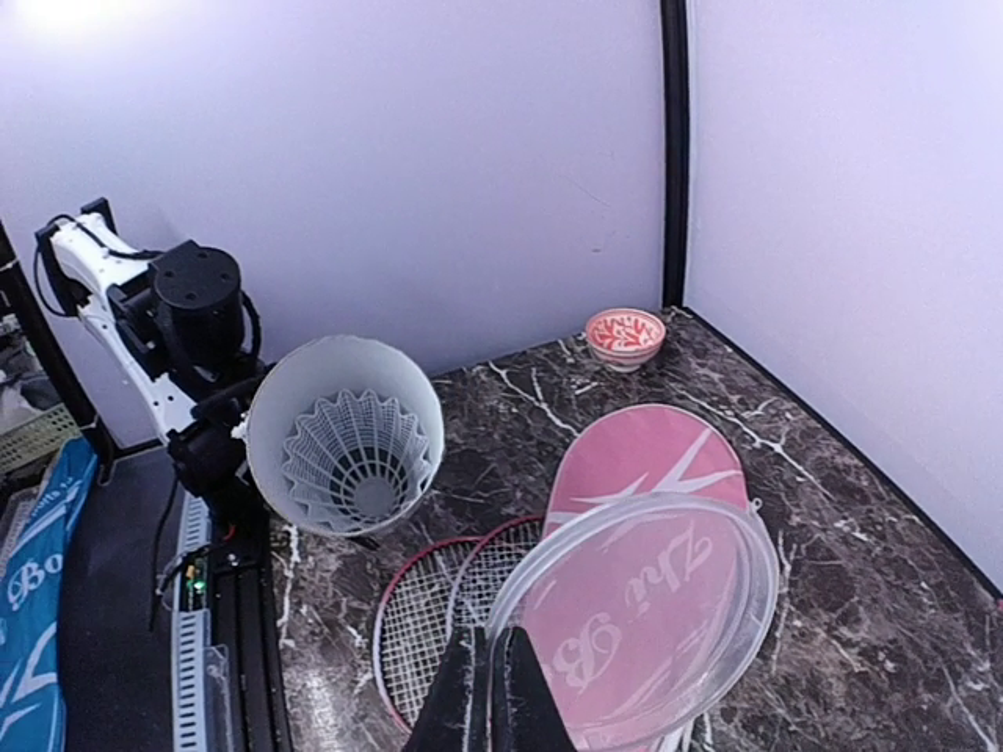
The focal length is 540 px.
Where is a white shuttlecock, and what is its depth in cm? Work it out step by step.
Pixel: (356, 466)
Endpoints: (292, 482), (426, 437)
Span in the image = √((426 - 292)² + (482 - 437)²) = 141 px
Physical span ≈ 5.1 cm
Distance = focal length × physical span / span in the image = 540 × 5.1 / 141 = 19.5 cm
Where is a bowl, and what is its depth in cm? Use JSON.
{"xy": [624, 337], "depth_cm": 79.8}
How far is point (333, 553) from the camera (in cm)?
56.2
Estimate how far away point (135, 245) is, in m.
0.598
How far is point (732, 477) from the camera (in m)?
0.552
